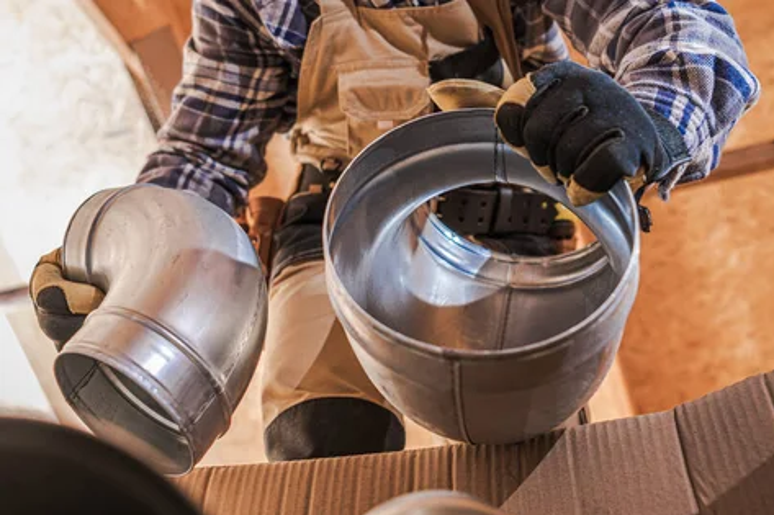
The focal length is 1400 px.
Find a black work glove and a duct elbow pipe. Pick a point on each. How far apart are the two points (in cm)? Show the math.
Black work glove: pixel (586, 131), depth ≈ 99.2 cm
Duct elbow pipe: pixel (162, 322), depth ≈ 104.6 cm
Difference in the image plane ≈ 34.1 cm
Depth difference = 104.6 − 99.2 = 5.4 cm
Distance = √(difference in the image plane² + depth difference²) = √(34.1² + 5.4²) = 34.5 cm
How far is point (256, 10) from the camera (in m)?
1.362
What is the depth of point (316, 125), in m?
1.421
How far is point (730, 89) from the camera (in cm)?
116.5
